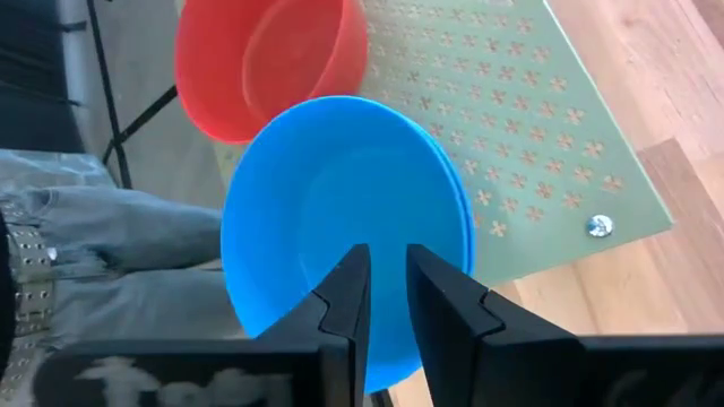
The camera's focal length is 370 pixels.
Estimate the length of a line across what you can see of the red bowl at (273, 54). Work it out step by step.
True size ~ 10.7 cm
Edges: (175, 71), (363, 71)
Apparent size = 363 - 175 = 188 px
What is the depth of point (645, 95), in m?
0.253
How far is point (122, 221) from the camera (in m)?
0.644
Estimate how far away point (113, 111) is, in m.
2.120
